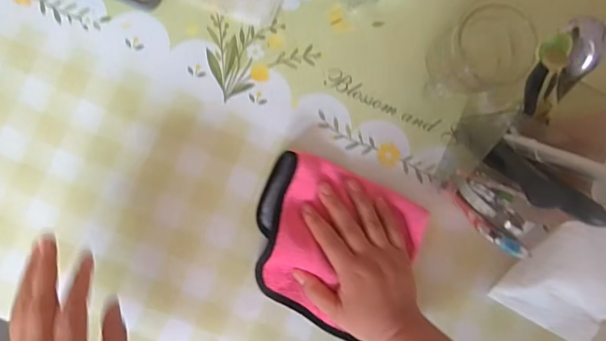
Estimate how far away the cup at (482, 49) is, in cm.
45.6
